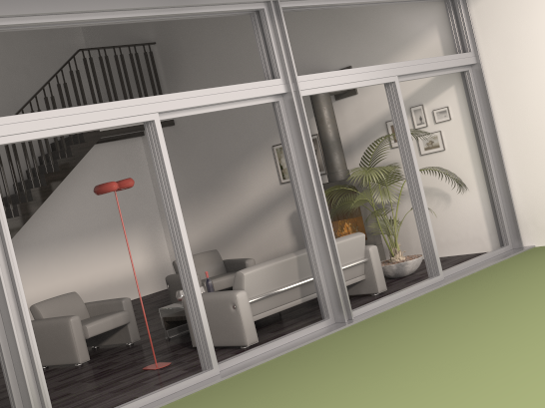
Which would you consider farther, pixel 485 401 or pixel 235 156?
pixel 235 156

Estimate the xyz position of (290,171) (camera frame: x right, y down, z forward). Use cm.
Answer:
(17, -31, 831)

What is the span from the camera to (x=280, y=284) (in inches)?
338

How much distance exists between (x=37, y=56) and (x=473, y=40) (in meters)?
8.07

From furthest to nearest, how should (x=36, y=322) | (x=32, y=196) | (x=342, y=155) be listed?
(x=32, y=196)
(x=342, y=155)
(x=36, y=322)

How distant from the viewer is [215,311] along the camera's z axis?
8.33 metres

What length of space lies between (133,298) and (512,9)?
780 cm

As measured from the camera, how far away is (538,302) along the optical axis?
7.38m

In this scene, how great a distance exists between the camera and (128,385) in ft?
25.2

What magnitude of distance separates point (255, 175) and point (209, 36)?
89.2 inches

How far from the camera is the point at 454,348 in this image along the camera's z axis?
6442mm

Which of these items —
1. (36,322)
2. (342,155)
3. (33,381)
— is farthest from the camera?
(342,155)

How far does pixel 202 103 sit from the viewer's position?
24.5ft

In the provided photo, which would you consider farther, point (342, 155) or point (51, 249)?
point (51, 249)

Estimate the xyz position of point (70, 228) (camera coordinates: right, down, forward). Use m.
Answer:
(-3.27, 0.40, 14.10)

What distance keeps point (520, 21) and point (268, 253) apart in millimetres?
5321

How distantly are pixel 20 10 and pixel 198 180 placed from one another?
822cm

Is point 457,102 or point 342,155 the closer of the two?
point 457,102

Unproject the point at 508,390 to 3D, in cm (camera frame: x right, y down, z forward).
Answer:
(134, 107, 517)

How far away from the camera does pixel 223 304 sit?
822 cm

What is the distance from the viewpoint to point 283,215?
13240mm

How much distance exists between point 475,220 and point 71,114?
5.98 meters

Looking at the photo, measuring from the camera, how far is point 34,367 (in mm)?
6064
